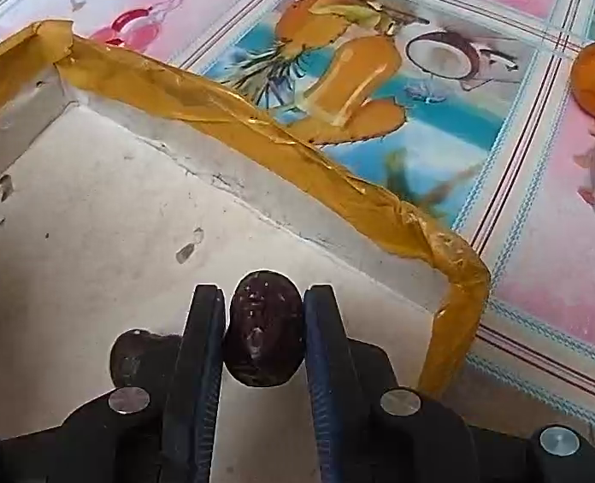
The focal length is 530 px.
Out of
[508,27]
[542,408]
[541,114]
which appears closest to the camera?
[542,408]

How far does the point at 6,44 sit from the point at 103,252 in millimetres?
89

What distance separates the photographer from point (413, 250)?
137mm

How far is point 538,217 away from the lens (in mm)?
171

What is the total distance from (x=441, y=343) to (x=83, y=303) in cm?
11.4

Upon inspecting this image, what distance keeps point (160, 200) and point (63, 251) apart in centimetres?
4.0

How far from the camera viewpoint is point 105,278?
6.67 inches

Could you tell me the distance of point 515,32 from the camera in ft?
0.72

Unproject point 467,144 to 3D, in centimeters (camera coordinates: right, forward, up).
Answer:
(6.5, 18.9, 3.5)

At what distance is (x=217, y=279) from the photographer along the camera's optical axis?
0.546ft

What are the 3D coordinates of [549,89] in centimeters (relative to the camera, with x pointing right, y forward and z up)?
(10.9, 20.1, 6.1)

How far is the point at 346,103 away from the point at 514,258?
3.52 inches

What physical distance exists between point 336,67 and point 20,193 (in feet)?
0.46

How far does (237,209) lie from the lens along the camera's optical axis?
176 millimetres

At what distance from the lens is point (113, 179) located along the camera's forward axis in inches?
7.33

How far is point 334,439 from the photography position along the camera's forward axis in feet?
0.24

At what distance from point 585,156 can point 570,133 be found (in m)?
0.01

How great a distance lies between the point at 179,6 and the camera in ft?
0.81

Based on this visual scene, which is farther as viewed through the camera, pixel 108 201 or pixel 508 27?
pixel 508 27

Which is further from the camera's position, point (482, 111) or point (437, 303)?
point (482, 111)

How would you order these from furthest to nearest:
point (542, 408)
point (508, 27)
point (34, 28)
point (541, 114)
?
point (508, 27) → point (541, 114) → point (34, 28) → point (542, 408)

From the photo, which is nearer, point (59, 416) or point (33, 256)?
point (59, 416)

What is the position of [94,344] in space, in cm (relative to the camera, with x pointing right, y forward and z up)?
(-6.4, 15.9, -3.5)
